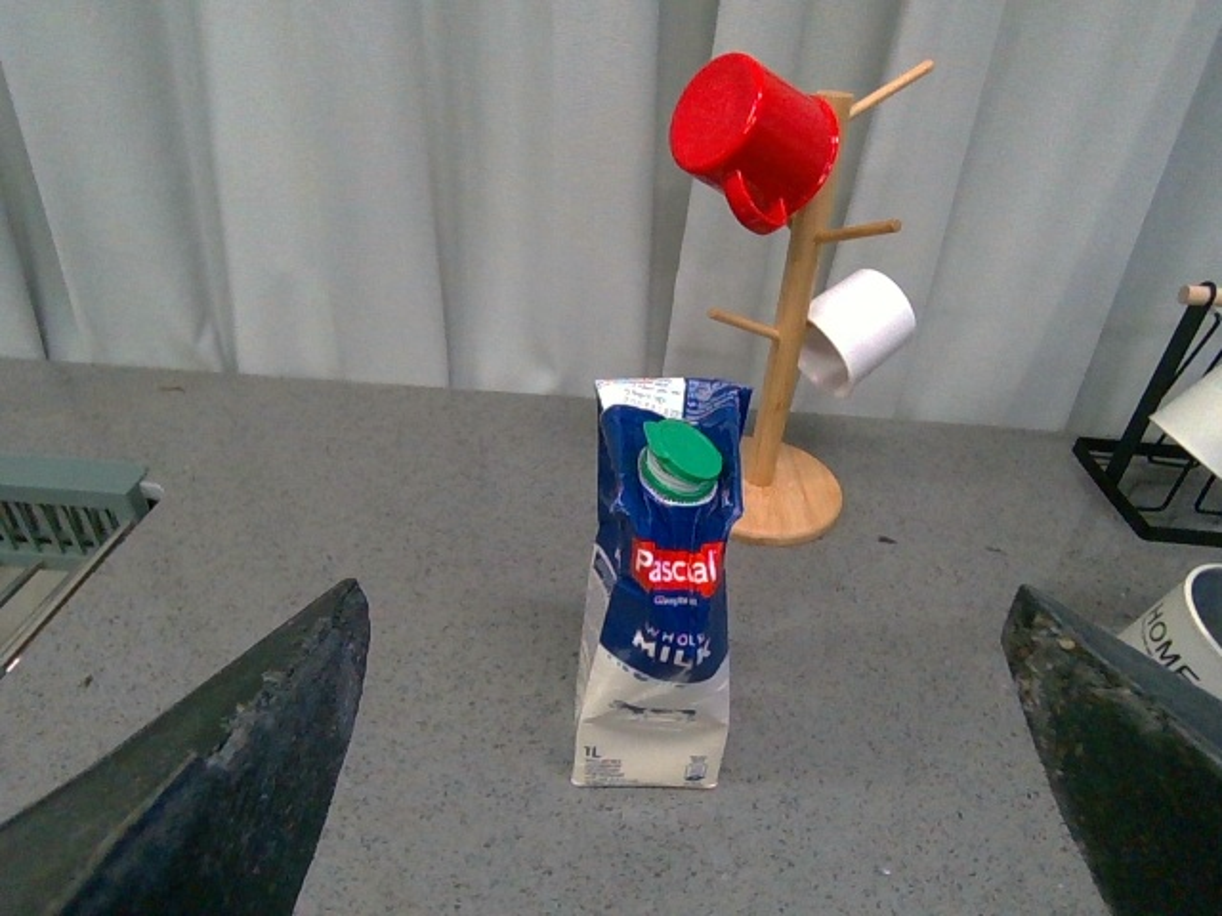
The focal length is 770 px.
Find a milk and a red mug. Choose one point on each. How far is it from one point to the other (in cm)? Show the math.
Milk: pixel (659, 594), depth ≈ 28.8 cm
Red mug: pixel (753, 134), depth ≈ 39.1 cm
Difference in the image plane ≈ 22.6 cm
Depth difference = 39.1 − 28.8 = 10.3 cm
Straight-line distance = √(difference in the image plane² + depth difference²) = √(22.6² + 10.3²) = 24.8 cm
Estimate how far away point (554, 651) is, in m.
0.459
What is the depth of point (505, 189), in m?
0.624
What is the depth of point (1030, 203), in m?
0.603
